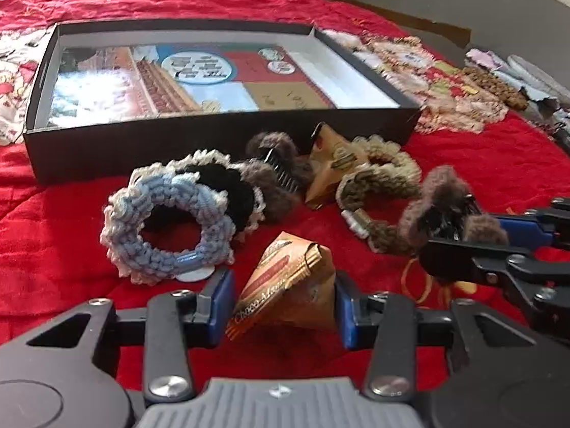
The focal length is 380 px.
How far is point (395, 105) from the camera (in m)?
0.355
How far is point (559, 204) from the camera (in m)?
0.176
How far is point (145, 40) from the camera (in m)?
0.382
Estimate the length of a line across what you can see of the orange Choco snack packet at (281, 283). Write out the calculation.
Real size ≈ 3.7 cm
Edges: (281, 233), (281, 324)
Size in the image = 324 − 233 = 91 px
